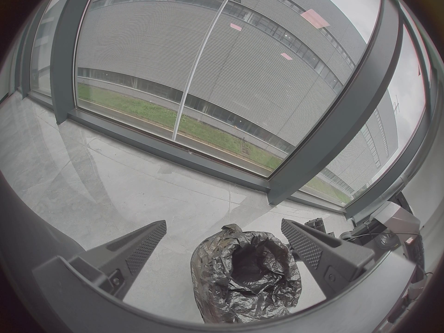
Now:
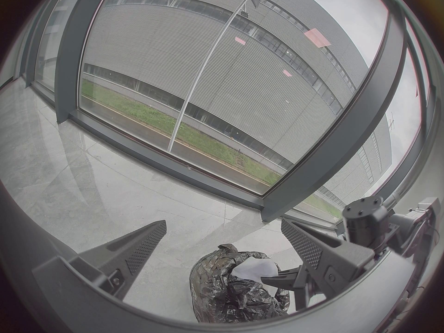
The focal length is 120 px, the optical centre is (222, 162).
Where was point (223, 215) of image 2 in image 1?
[228, 198]
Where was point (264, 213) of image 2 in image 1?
[271, 196]
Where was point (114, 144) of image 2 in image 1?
[114, 136]
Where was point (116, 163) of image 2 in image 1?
[116, 154]
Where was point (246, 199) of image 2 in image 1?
[251, 182]
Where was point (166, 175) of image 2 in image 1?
[168, 161]
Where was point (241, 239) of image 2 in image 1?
[248, 223]
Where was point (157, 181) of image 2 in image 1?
[158, 167]
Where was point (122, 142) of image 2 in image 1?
[121, 133]
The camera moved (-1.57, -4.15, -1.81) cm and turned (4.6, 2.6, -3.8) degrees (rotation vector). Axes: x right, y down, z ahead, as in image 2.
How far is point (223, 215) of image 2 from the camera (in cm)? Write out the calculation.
Match in image 1: (228, 198)
Lens distortion: small
Without the rotation = (228, 198) rotated by (-4.6, -2.6, 3.8) degrees = (220, 209)
Disparity in y = 209 − 215 = -6 px, too small to triangulate
Depth by eye ≈ 56.4 cm
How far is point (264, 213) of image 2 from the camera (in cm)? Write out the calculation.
Match in image 1: (271, 196)
Lens distortion: too large to triangulate
Depth by eye ≈ 66.1 cm
